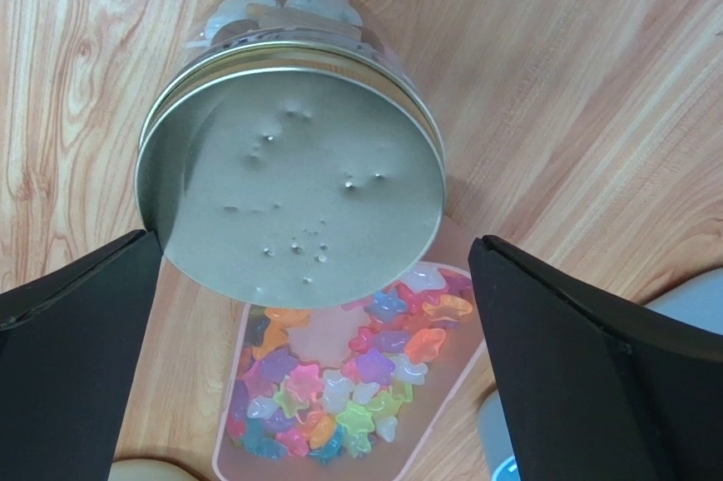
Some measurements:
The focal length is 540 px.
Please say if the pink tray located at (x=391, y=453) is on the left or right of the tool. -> Right
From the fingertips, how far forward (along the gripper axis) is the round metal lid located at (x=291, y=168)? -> 0.9 cm
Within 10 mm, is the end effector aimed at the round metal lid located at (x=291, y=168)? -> No
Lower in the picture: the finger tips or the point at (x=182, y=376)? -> The point at (x=182, y=376)
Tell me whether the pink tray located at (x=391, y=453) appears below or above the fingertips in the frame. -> Below
